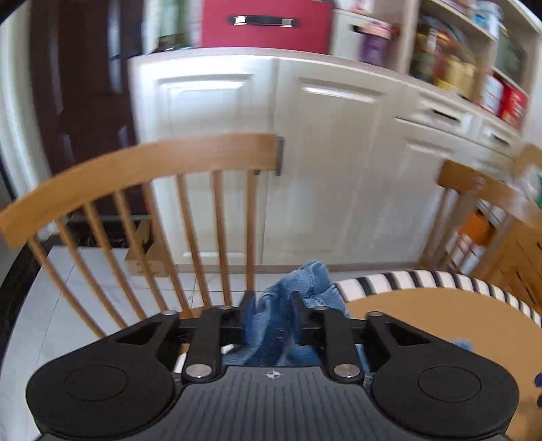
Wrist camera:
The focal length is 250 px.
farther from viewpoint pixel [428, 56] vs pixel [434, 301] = pixel [428, 56]
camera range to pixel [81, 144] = 43 in
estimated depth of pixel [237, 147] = 14 in
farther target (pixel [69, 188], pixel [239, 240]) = pixel [239, 240]
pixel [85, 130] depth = 42 in
